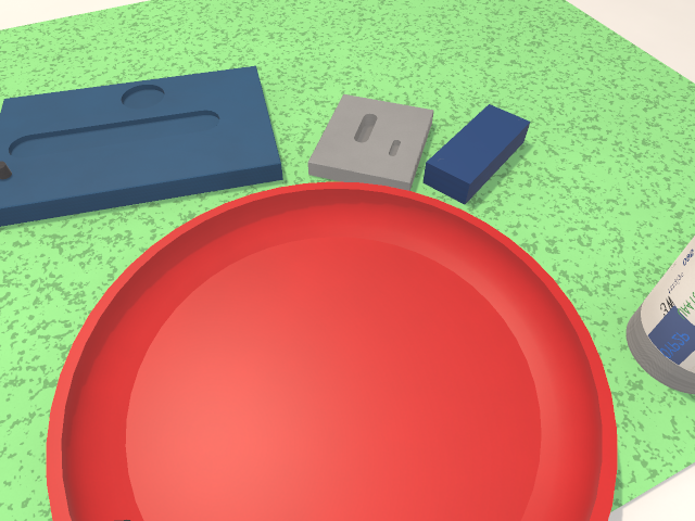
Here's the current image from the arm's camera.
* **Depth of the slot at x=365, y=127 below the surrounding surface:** 0.3 inches
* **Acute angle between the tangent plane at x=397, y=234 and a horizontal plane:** 29°
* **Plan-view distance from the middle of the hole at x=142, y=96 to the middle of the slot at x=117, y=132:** 1.4 inches
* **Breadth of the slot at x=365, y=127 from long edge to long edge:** 0.3 inches
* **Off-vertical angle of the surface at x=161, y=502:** 90°
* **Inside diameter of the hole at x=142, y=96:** 1.0 inches
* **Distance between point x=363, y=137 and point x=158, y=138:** 4.6 inches
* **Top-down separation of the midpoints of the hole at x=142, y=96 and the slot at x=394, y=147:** 6.2 inches
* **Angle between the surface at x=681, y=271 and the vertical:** 0°
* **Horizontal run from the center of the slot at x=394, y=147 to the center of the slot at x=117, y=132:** 6.2 inches
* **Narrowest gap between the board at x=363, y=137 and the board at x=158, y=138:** 0.6 inches
